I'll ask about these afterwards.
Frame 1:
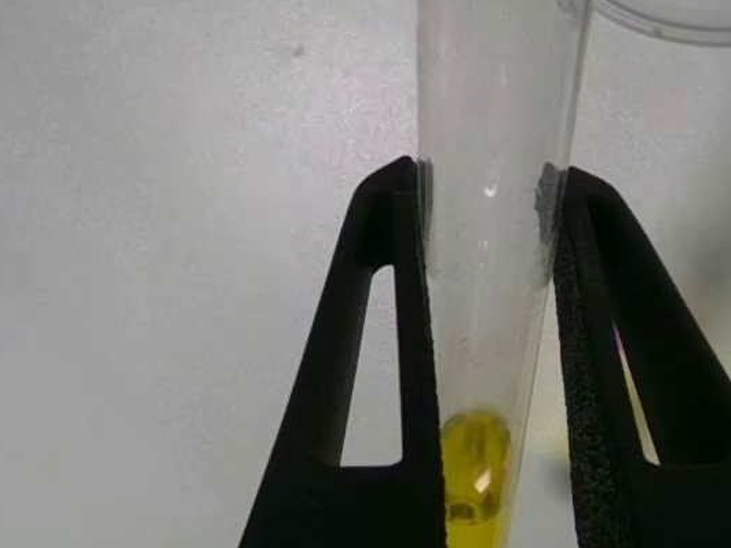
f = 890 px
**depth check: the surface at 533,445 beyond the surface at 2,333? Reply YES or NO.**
NO

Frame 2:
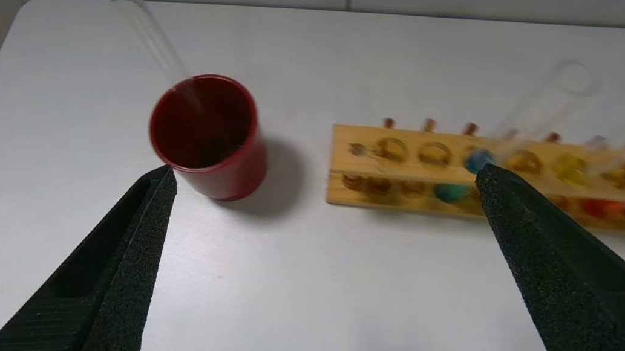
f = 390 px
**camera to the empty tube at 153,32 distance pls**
44.1 cm

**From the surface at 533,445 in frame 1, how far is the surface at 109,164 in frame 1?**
15.0 cm

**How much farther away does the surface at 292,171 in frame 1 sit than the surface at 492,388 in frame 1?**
11.3 cm

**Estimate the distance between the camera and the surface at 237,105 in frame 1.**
24.8 cm

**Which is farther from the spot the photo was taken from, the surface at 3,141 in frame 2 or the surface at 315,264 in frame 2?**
The surface at 3,141 in frame 2

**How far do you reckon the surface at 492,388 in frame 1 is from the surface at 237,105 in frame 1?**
14.2 cm

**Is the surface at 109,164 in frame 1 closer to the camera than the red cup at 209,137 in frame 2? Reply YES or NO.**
YES

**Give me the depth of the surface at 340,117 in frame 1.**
23.7 cm

